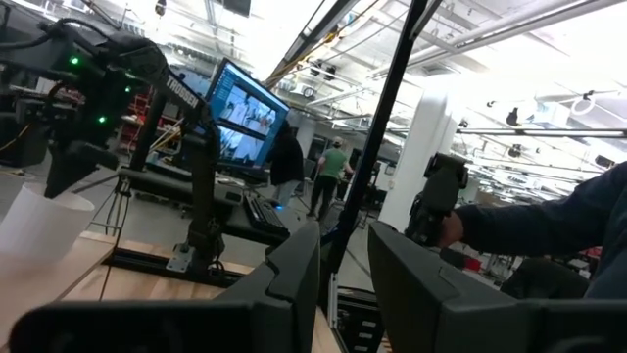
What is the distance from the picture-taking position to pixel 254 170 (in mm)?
1370

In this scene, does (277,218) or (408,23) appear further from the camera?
(277,218)

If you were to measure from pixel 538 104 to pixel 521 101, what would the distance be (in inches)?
8.85

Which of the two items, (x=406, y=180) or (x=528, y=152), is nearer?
(x=406, y=180)

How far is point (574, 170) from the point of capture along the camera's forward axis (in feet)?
12.703

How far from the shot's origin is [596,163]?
3.812 metres

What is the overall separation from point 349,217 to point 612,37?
2.915 metres

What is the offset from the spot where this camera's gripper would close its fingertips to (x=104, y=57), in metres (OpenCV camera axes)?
(-0.311, -0.193, 0.337)

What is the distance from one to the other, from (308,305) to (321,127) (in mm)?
4721

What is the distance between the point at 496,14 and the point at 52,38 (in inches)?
120.89

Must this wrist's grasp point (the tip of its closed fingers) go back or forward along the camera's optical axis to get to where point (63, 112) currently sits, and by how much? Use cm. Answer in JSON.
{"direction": "forward", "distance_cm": 31.9}

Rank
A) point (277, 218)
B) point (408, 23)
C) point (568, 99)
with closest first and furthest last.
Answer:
1. point (408, 23)
2. point (277, 218)
3. point (568, 99)

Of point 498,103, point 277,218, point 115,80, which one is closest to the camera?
point 115,80

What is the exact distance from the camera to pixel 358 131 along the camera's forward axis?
185.83 inches

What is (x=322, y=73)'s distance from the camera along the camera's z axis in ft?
14.566

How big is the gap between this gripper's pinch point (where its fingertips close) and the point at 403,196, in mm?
3570

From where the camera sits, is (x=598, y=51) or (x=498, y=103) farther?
(x=498, y=103)

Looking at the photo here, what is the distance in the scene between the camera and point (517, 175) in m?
4.365

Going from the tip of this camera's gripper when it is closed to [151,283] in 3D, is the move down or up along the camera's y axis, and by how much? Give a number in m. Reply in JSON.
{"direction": "down", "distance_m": 0.215}

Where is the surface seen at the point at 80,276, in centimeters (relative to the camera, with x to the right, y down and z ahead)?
(-35.1, 14.4, 46.8)

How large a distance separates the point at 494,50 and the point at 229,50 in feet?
10.351

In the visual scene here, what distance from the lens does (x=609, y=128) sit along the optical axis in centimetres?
319.9

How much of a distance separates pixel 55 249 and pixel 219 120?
681 millimetres

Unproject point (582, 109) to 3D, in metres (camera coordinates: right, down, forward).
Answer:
(2.726, -0.718, 3.207)

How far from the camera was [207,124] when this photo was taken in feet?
2.226

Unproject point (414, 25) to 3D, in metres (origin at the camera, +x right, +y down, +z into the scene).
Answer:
(0.235, -0.366, 0.748)

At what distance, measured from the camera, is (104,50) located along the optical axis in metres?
0.447
